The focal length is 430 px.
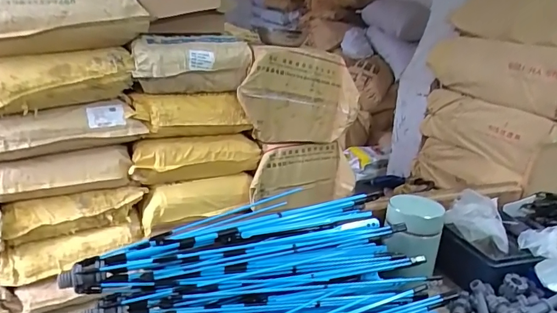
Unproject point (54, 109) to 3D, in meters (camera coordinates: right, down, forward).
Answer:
(-0.618, -0.131, 1.173)

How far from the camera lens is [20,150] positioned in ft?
3.782

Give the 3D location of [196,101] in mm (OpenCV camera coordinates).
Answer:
(-259, -176, 1355)

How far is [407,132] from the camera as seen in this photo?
7.726 feet

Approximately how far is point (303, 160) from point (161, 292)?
1.185 meters

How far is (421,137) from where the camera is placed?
228.6cm

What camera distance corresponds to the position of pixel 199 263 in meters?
0.379

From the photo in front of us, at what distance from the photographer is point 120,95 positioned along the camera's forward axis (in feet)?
4.123

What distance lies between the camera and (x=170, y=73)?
4.204 feet

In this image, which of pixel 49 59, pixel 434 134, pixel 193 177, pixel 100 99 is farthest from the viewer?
pixel 434 134

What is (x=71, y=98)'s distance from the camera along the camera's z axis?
1175 millimetres

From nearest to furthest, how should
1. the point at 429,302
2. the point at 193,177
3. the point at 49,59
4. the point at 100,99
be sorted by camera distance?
the point at 429,302 → the point at 49,59 → the point at 100,99 → the point at 193,177

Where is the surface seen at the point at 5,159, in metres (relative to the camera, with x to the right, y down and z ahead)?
(-0.736, 0.008, 1.150)

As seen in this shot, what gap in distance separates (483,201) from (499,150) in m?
1.521

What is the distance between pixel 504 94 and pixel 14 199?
1898 millimetres

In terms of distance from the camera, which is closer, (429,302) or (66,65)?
(429,302)

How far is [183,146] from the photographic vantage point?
1.381 metres

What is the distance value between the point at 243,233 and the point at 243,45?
1.039 metres

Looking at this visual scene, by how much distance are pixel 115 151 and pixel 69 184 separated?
0.522 ft

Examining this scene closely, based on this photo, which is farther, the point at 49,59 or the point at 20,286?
the point at 20,286

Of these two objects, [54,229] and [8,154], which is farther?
[54,229]

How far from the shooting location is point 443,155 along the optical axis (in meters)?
2.084

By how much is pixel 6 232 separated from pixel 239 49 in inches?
33.87
